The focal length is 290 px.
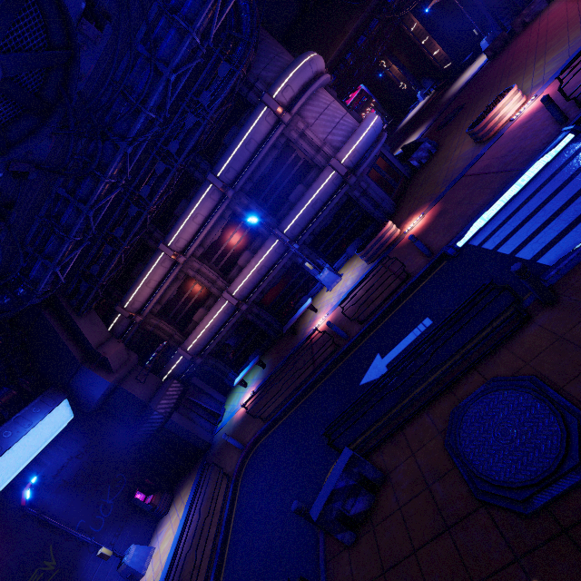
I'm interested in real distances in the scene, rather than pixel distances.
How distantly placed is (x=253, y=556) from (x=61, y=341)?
13.9 meters

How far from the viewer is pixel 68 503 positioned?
13.5m

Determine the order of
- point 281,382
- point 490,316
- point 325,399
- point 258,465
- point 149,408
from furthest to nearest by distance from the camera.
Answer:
point 149,408
point 281,382
point 258,465
point 325,399
point 490,316

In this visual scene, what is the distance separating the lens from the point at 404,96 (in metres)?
42.4

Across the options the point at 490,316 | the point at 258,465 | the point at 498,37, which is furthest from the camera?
the point at 498,37

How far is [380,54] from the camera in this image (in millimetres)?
33062

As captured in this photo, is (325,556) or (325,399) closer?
(325,556)

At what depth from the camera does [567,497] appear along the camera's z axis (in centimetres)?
374

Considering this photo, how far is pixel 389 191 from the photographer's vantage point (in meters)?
17.7

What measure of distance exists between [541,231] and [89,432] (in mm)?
22002

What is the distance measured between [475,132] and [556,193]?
6962mm

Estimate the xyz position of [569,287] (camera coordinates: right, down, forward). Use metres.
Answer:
(5.31, -0.06, 5.52)

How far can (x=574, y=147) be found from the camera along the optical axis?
8.29 metres

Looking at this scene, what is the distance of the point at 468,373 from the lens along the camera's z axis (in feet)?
19.9

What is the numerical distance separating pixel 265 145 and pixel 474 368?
565 inches

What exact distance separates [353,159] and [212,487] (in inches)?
679

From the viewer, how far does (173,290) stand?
19016 millimetres

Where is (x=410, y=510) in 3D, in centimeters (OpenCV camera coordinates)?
(216, 396, 523)

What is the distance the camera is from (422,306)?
922 centimetres

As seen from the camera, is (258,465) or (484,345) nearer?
(484,345)

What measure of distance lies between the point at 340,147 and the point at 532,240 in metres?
11.7

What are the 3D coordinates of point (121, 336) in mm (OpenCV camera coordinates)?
(-11265, 3050, 19328)

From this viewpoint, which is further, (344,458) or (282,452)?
(282,452)
